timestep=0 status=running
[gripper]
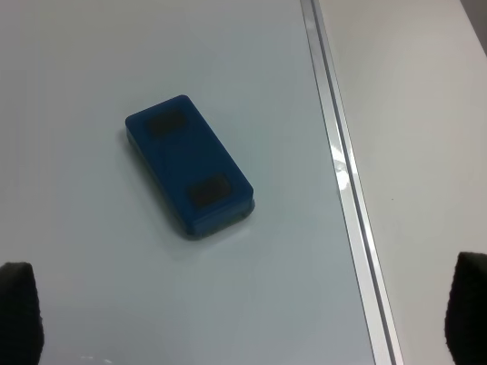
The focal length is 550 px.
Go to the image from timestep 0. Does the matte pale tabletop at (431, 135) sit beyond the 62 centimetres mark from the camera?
Nope
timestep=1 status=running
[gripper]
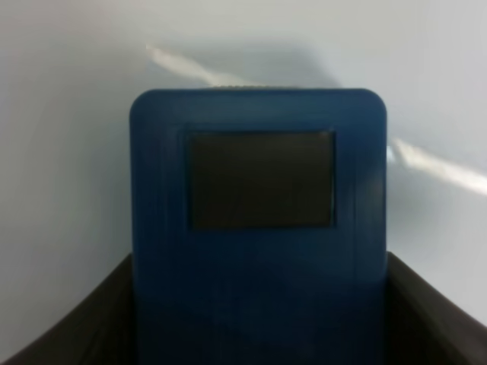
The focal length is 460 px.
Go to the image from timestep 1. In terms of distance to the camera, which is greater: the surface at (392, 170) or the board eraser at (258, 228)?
The surface at (392, 170)
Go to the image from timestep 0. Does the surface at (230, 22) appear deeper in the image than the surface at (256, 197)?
Yep
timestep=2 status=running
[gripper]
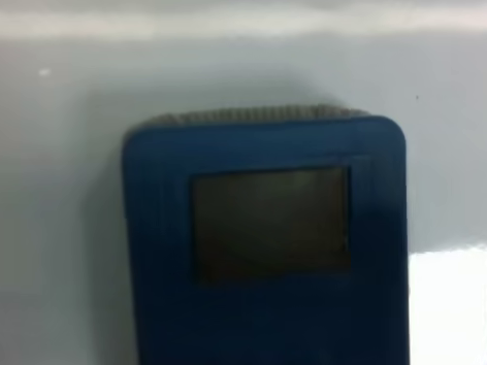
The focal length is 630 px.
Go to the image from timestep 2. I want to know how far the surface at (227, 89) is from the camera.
15.0 centimetres
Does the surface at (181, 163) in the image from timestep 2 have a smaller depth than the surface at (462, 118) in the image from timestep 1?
Yep
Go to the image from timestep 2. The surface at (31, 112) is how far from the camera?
14.0 centimetres
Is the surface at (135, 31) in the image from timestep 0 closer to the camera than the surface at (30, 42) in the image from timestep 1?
Nope
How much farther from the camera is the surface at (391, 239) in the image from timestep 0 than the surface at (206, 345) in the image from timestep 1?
30.3 centimetres
